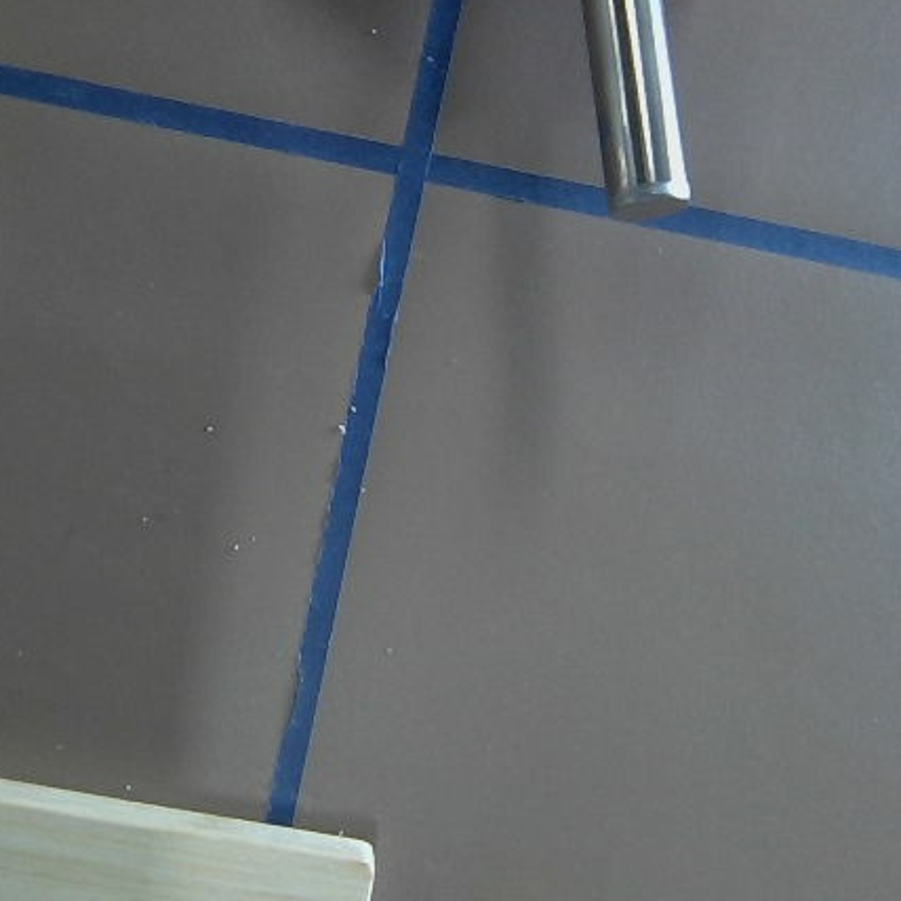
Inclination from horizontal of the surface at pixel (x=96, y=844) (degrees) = 2°
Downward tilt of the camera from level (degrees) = 82°
